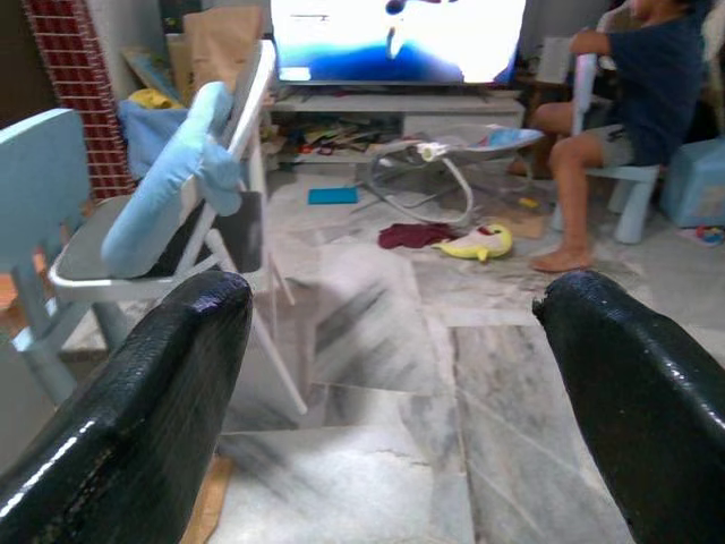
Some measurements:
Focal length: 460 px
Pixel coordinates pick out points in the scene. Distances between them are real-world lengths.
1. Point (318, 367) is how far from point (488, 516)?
Estimated: 20 inches.
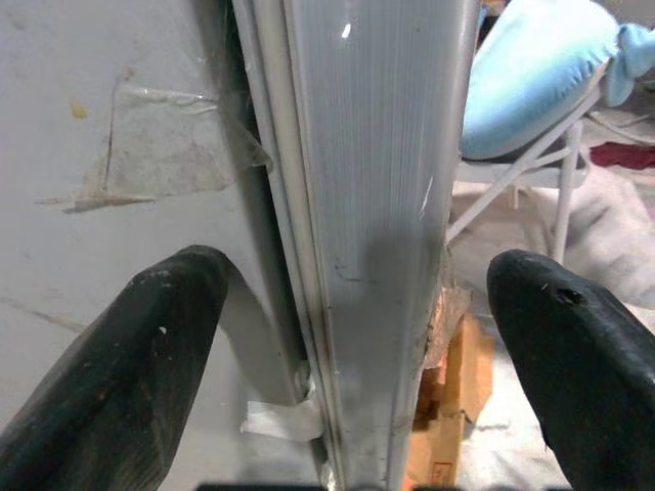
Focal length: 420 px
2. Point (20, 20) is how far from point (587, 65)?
Estimated: 27 inches.
